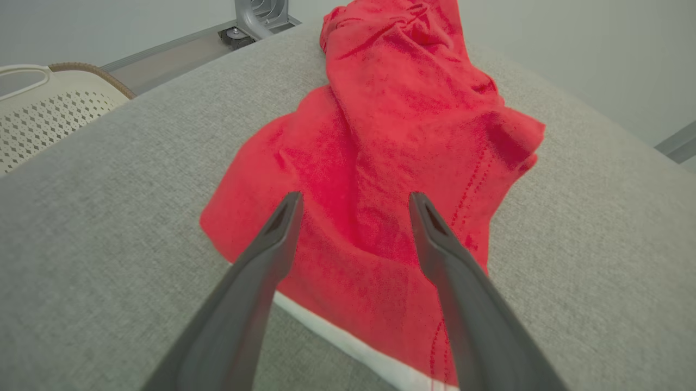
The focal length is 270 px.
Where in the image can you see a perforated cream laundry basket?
(54, 108)

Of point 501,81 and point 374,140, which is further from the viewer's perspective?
point 501,81

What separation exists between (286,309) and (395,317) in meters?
0.045

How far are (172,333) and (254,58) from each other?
0.666ft

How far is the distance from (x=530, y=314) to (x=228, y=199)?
0.158 meters

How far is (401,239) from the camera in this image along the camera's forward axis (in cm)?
11.8

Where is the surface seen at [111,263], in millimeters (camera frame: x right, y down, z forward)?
(-106, 35, 114)

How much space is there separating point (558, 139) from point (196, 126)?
0.275 metres

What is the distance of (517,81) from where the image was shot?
0.872 feet

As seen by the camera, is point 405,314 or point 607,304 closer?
point 405,314

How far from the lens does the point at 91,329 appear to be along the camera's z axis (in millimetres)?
101

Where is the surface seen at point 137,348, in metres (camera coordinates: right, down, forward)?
(-0.083, 0.064, 0.100)

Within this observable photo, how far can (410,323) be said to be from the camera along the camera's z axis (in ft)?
0.352

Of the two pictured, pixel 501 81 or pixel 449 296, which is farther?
pixel 501 81

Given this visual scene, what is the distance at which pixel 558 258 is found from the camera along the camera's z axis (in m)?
0.147

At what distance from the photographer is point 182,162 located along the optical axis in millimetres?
146

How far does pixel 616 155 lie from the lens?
0.730ft

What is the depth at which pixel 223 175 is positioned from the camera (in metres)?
0.146
